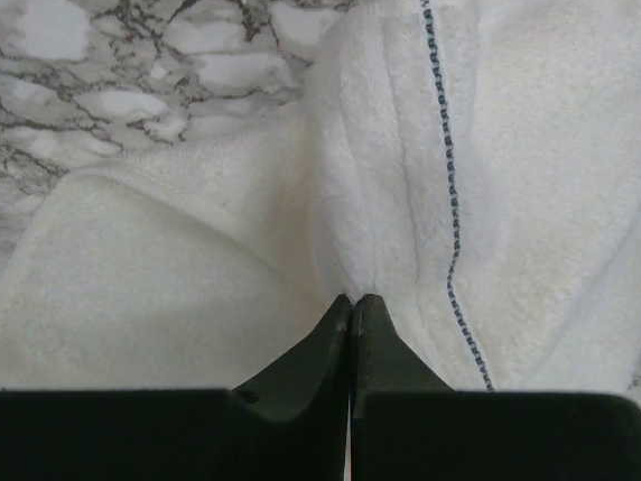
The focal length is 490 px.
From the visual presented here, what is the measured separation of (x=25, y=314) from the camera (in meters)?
0.172

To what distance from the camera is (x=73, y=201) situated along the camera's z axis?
173 millimetres

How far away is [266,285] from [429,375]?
0.112 metres

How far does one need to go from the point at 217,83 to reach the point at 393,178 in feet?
0.250

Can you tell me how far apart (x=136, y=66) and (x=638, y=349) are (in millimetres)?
241

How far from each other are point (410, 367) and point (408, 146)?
0.272ft

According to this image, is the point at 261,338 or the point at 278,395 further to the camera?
the point at 261,338

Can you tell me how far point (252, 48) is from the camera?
183 mm

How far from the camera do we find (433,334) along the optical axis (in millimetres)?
163

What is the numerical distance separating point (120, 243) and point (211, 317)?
41 mm

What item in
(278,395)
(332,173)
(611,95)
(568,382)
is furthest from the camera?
(568,382)

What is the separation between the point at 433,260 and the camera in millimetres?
159

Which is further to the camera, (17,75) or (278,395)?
(17,75)

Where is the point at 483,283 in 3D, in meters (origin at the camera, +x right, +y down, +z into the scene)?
(0.058, 0.015, 0.167)

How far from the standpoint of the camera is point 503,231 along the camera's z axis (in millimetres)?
168

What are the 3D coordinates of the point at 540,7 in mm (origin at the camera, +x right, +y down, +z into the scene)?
(83, -89, 176)

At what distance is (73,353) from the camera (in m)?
0.176

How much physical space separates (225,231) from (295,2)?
9.0cm

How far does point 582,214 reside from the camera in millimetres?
174

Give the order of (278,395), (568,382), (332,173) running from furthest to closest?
(568,382) → (332,173) → (278,395)

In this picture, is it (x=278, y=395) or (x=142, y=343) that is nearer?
(x=278, y=395)

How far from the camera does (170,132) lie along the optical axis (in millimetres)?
178

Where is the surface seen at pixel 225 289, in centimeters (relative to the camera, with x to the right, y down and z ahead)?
(-3.5, 1.8, 18.6)
